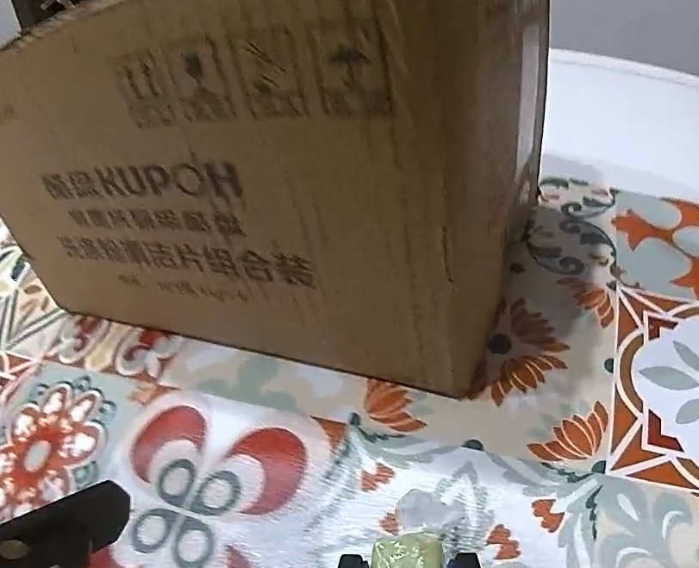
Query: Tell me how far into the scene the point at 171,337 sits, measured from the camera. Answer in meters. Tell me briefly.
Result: Looks like 0.240m.
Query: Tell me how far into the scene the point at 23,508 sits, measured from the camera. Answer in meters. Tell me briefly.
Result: Looks like 0.183m.
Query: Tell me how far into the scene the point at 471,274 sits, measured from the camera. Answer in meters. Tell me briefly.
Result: Looks like 0.149m.
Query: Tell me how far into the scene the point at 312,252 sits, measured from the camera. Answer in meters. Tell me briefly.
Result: Looks like 0.158m.
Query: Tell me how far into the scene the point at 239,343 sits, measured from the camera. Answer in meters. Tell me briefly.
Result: Looks like 0.218m.
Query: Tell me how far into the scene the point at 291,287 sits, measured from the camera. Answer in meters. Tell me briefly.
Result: Looks like 0.175m.
